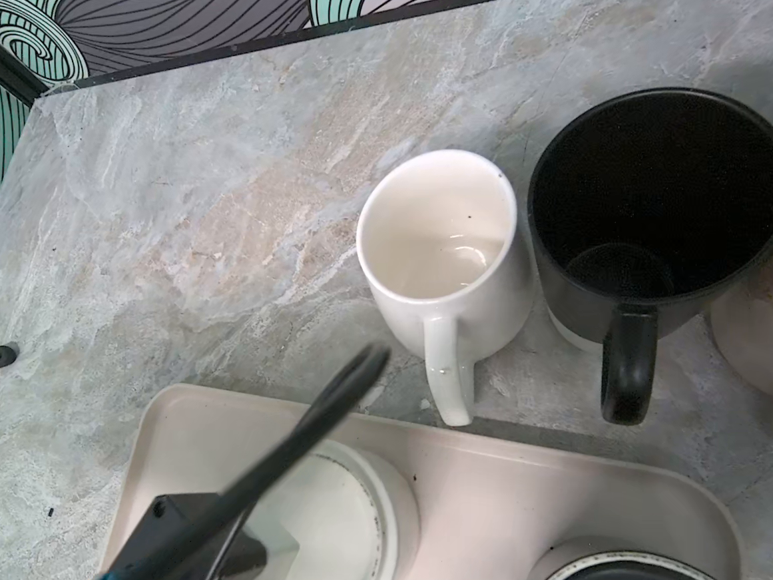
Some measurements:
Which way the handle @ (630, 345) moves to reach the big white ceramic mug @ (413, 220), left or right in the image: left.
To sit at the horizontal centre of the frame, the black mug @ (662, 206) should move left.
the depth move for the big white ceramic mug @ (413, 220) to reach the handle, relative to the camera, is closer
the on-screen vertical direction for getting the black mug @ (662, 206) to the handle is down
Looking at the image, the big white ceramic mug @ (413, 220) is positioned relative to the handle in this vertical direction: up.
